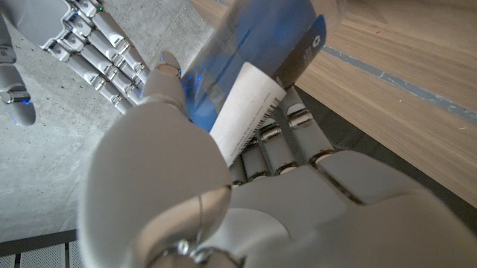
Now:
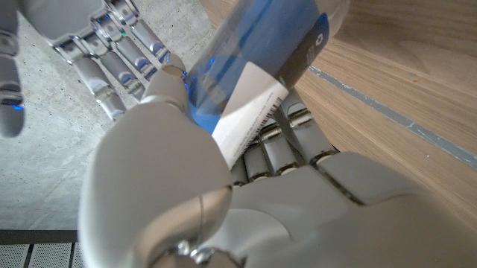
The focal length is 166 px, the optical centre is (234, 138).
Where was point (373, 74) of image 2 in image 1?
[342, 30]
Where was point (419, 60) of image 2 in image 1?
[378, 12]
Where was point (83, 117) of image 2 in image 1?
[77, 123]
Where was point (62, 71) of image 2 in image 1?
[43, 80]
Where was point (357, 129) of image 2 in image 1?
[339, 84]
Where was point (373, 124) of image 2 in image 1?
[351, 78]
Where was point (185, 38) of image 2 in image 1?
[158, 17]
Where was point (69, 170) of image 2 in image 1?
[80, 174]
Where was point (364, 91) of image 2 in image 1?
[337, 48]
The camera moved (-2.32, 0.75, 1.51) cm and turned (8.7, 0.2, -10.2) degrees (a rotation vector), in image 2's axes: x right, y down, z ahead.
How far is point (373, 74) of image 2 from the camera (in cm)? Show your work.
In image 1: (342, 30)
Lens distortion: small, but non-square pixels can throw off triangulation
Estimated depth ≈ 20.8 cm
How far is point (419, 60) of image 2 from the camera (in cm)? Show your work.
In image 1: (378, 12)
Lens distortion: small, but non-square pixels can throw off triangulation
Estimated depth ≈ 15.5 cm
